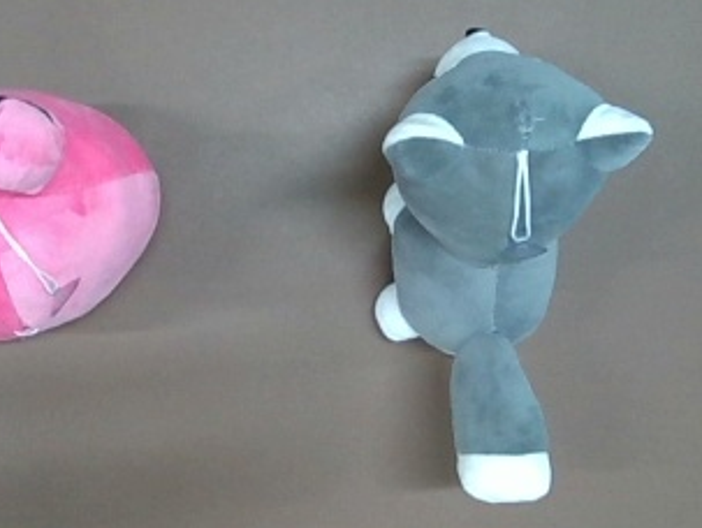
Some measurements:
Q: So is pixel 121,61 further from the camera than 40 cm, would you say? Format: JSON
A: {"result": true}
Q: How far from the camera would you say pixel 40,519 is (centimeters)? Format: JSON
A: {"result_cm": 60.2}
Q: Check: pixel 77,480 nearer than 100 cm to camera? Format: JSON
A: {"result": true}
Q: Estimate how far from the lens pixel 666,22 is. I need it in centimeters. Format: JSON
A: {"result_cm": 63.1}
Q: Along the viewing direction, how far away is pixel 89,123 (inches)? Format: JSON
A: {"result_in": 19.4}
